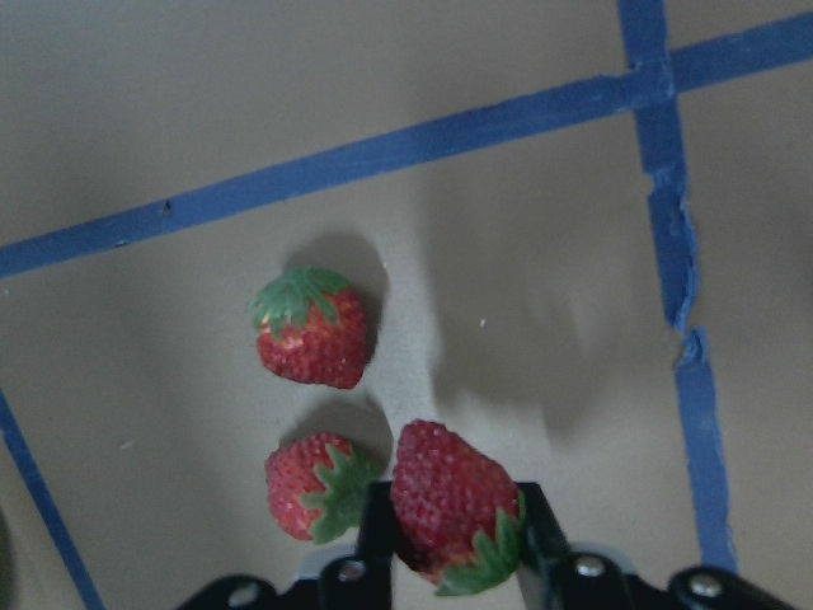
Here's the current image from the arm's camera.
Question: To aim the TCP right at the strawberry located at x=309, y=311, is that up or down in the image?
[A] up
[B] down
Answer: A

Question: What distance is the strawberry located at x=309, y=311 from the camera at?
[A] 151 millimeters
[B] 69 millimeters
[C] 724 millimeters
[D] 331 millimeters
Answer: A

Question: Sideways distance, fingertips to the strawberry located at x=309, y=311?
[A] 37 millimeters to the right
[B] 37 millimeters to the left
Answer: B

